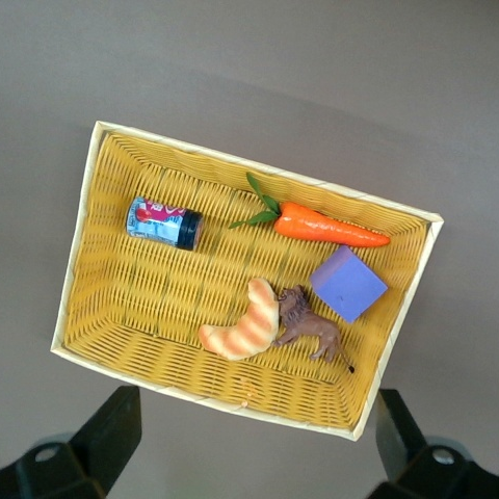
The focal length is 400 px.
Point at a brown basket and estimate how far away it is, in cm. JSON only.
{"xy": [137, 300], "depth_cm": 52.0}
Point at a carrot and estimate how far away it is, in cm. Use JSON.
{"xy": [299, 222], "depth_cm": 47.0}
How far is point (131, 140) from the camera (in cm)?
43.8
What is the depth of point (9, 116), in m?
0.482
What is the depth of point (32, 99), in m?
0.478
